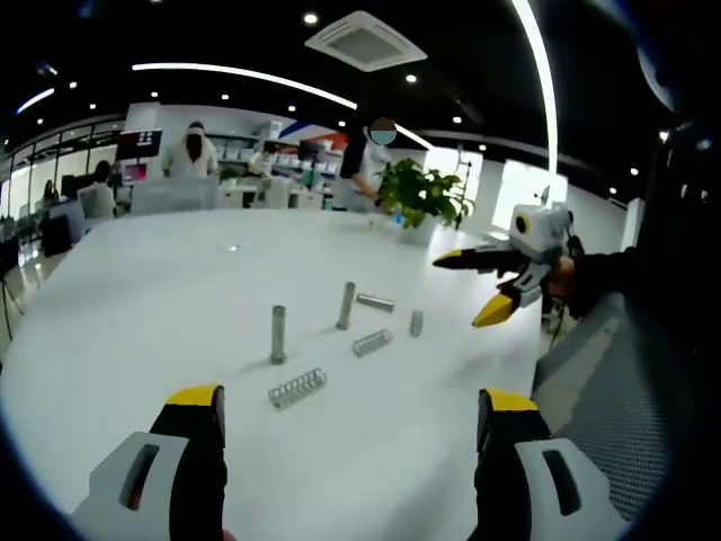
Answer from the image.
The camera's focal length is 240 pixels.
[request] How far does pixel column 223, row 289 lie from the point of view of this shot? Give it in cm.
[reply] 31.7 centimetres
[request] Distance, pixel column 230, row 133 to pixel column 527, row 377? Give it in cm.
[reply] 523.3 centimetres
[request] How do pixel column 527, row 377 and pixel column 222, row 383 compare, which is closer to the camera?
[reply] pixel column 222, row 383
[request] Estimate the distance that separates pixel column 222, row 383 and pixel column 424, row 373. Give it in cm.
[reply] 19.8 centimetres
